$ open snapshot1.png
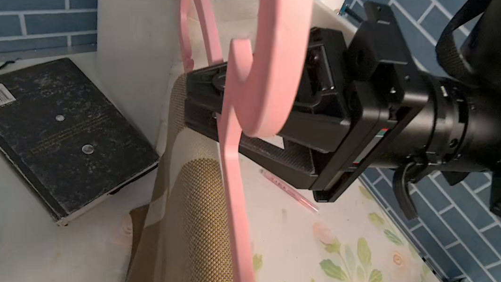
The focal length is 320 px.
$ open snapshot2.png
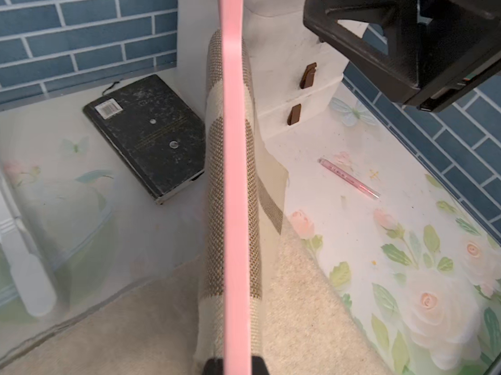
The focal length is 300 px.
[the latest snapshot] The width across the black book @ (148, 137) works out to 14.9 cm.
